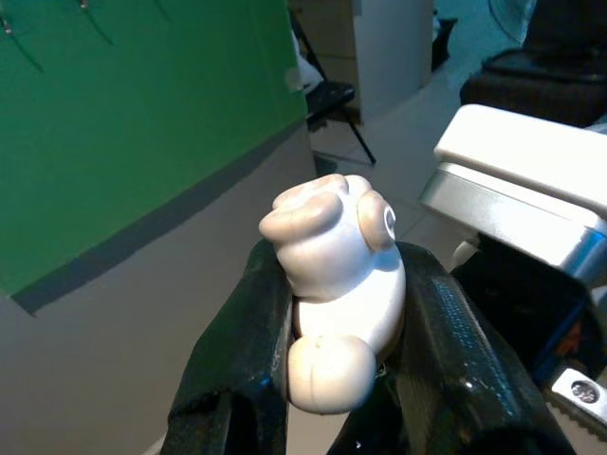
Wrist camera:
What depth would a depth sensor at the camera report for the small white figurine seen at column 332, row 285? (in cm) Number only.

7.4

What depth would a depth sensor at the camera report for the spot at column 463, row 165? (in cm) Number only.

9.2

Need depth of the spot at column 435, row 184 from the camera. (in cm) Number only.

9.3

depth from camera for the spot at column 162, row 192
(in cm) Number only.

57.3

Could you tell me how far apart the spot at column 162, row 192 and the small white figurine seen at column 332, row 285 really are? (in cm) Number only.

54.9

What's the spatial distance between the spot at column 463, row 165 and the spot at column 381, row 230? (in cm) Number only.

3.2

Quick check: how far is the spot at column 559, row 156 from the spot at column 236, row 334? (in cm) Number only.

7.5

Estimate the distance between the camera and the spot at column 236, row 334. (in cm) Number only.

6.3

